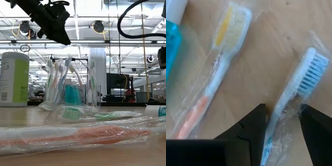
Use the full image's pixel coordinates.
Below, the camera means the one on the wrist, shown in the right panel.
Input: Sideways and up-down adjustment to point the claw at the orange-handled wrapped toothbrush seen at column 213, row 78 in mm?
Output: 50 millimetres left, 22 millimetres up
